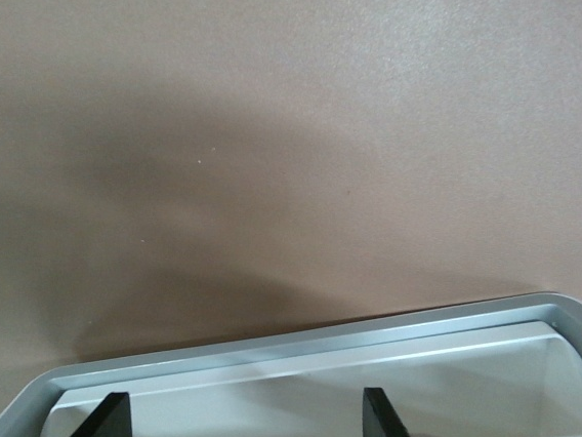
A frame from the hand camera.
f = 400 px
1. how far left or right do the fingers have to go to be in line with the drawer at <292, 352>
Roughly is fine.
2cm right
2. How much does the wrist need to advance for the fingertips to be even with the drawer at <292, 352>?
A: 10cm
B: 6cm
C: 17cm
D: 3cm
D
